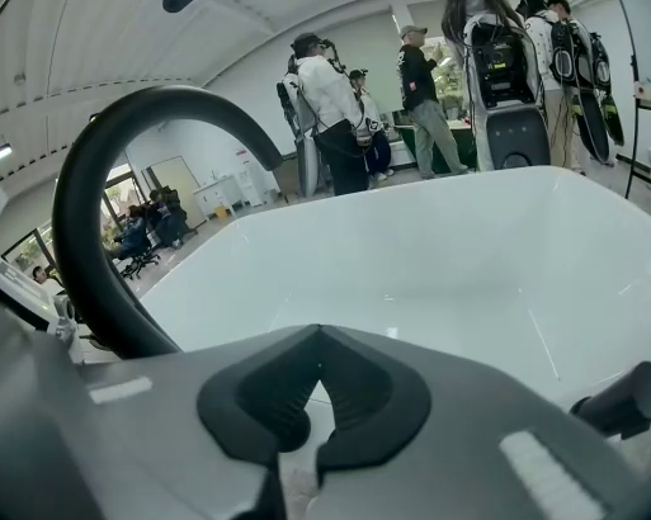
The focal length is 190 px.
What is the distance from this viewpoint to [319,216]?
761 mm

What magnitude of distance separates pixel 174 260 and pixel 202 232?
969mm

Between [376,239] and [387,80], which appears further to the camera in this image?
[387,80]

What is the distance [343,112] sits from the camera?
0.935 metres

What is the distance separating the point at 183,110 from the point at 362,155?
121.6cm

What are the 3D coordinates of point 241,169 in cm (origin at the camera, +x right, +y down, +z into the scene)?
(-159.2, -168.9, 321.2)

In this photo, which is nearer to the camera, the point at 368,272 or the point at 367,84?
the point at 368,272

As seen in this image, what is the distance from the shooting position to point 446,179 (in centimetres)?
55.9

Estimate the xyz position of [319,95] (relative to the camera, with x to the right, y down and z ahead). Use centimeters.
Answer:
(-3.4, -95.6, 89.3)

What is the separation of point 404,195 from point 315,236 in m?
0.387

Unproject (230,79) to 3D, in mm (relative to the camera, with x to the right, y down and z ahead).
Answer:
(-1686, -3127, 2303)

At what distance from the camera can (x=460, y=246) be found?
633 mm

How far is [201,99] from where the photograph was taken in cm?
8.5

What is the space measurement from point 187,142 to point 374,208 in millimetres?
4750

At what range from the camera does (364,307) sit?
816mm

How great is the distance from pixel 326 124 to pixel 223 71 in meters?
3.292

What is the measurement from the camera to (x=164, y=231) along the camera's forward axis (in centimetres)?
294.8

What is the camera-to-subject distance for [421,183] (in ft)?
1.945

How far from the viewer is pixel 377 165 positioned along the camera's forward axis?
2.612 m

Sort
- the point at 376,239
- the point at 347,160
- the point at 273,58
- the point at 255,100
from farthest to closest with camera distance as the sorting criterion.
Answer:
the point at 255,100 → the point at 273,58 → the point at 347,160 → the point at 376,239

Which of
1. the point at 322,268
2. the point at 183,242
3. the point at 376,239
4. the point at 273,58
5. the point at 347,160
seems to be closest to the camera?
the point at 376,239

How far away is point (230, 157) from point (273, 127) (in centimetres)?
117.4

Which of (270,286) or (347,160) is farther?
(347,160)
